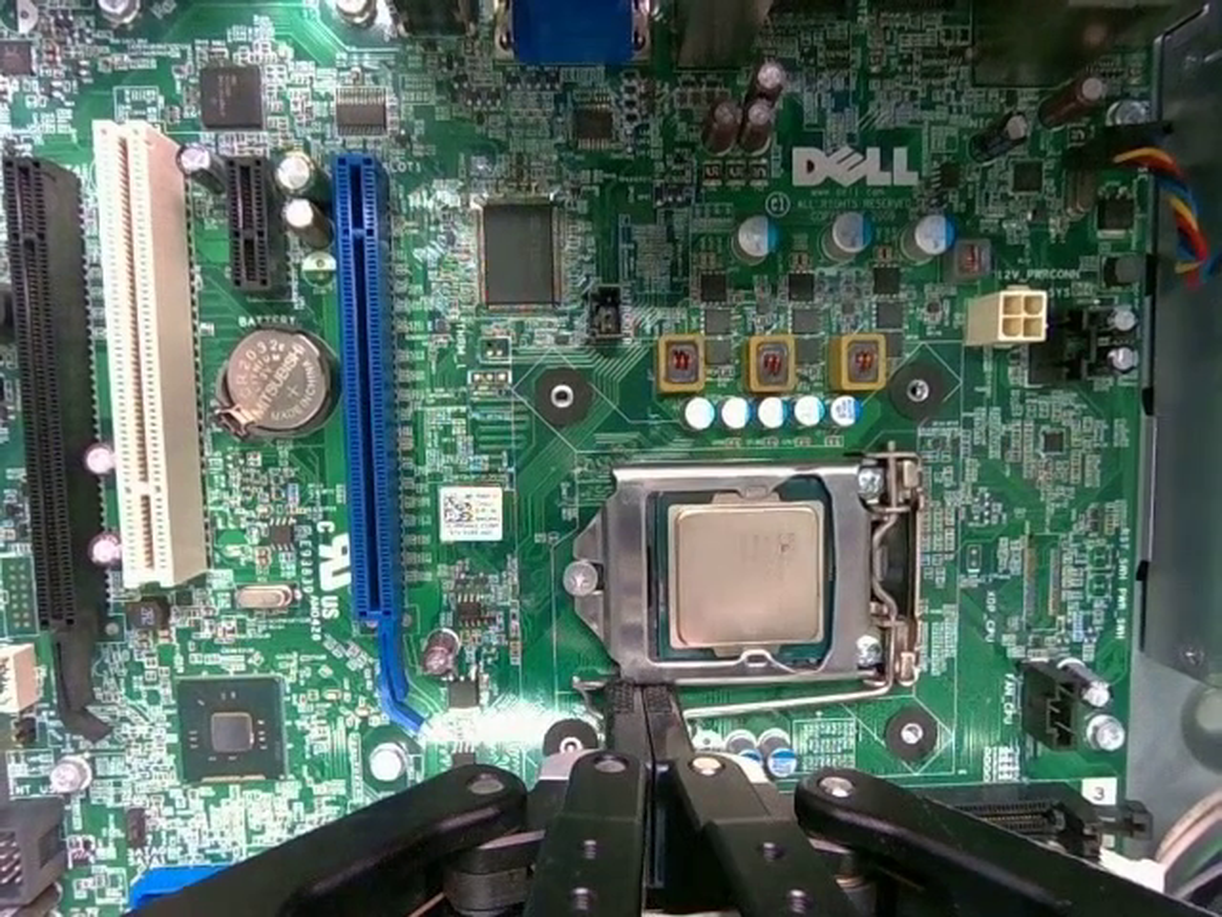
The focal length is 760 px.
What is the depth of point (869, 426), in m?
0.161
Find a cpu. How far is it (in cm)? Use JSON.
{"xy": [747, 572], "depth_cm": 15.7}
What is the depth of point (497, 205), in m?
0.154
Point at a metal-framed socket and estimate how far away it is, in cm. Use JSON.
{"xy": [608, 574], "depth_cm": 15.8}
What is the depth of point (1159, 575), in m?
0.169
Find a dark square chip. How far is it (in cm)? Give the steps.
Pixel: (520, 253)
Edge pixels: (516, 205), (519, 306)
Span in the image = √((519 − 516)² + (306 − 205)²) = 101 px
True span ≈ 2.0 cm
Distance from the camera = focal length × true span ÷ span in the image = 760 × 2.0 ÷ 101 = 15.0 cm
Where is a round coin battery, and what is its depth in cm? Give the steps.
Pixel: (277, 377)
Edge pixels: (221, 378), (335, 383)
Span in the image = √((335 − 221)² + (383 − 378)²) = 114 px
True span ≈ 2.3 cm
Distance from the camera = focal length × true span ÷ span in the image = 760 × 2.3 ÷ 114 = 15.3 cm
